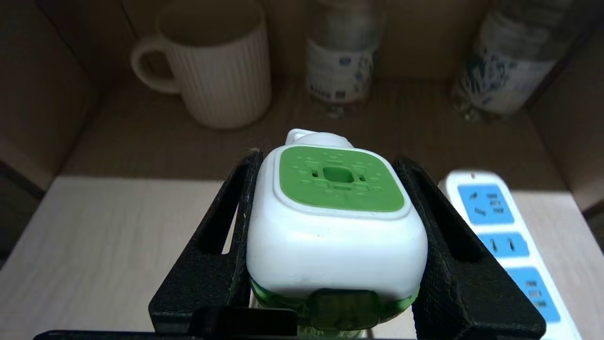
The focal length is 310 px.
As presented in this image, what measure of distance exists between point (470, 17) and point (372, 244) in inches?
12.41

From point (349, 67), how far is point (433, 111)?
4.70 inches

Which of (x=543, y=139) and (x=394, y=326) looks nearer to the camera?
(x=394, y=326)

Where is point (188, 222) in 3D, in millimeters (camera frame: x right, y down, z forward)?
(-97, 41, 258)

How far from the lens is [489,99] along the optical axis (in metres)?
0.299

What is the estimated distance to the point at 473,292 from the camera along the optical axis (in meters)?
0.066

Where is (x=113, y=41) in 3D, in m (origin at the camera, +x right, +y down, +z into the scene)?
(-0.199, -0.138, 0.320)

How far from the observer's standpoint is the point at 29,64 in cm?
25.3

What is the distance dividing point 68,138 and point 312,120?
23.9cm

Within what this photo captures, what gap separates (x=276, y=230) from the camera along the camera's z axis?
6.9 cm

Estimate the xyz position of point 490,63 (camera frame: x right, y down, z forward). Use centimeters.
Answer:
(16.7, -9.9, 27.5)

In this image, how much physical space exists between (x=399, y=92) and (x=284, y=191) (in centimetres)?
31.2

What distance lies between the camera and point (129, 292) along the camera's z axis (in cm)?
23.0

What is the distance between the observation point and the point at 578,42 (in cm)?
26.3

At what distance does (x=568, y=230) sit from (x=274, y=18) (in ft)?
1.048

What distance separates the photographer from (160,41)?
25.7cm

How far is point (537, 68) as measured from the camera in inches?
10.29

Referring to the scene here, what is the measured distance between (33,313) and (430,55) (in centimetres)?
41.8

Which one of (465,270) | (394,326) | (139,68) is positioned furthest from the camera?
(139,68)

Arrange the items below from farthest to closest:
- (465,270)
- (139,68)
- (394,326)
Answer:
(139,68), (394,326), (465,270)

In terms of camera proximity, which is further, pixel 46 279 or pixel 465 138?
pixel 465 138

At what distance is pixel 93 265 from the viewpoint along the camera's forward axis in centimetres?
23.8

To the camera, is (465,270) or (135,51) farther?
(135,51)
